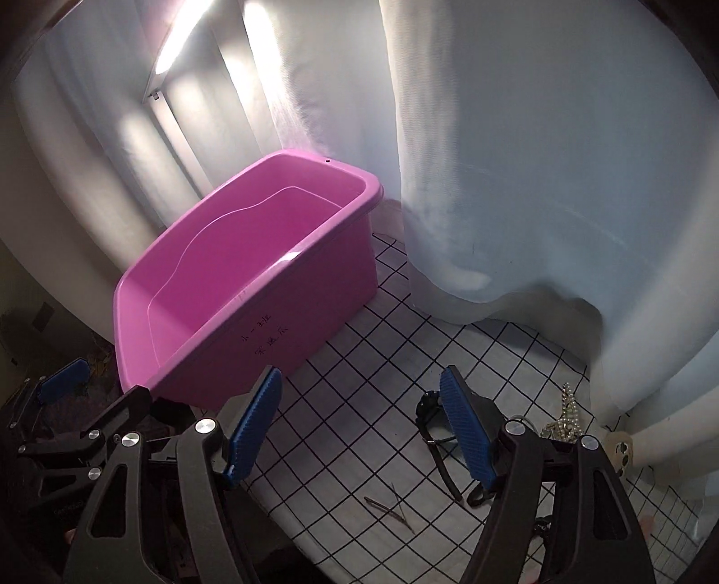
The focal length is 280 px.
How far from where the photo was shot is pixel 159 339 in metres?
0.331

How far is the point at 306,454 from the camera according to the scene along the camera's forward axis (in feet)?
0.968

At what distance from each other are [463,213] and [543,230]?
0.314 feet

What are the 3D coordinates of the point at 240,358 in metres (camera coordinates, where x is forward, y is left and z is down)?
(0.291, 0.136, 0.075)

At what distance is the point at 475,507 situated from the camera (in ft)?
0.721

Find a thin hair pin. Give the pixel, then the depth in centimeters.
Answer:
(389, 513), 23.7 centimeters

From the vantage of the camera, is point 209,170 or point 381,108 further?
point 209,170

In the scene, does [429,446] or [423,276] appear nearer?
[429,446]

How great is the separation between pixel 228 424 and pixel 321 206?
387mm

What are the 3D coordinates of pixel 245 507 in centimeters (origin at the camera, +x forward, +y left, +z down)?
(25.9, 15.1, 27.8)

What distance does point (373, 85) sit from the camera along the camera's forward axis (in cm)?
26.4

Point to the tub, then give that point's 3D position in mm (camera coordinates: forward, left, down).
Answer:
[315,278], at (304, 49, -15)

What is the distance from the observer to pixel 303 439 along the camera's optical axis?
0.307 meters

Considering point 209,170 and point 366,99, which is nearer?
point 366,99

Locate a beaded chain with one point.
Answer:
(563, 418)

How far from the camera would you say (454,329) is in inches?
13.91

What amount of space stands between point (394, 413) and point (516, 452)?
26.9 cm

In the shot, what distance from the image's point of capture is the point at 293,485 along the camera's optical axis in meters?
0.273

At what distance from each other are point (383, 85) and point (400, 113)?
108 millimetres

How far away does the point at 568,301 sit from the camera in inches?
10.80

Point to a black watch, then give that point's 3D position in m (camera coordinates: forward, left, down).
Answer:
(439, 432), at (0.283, -0.092, 0.161)
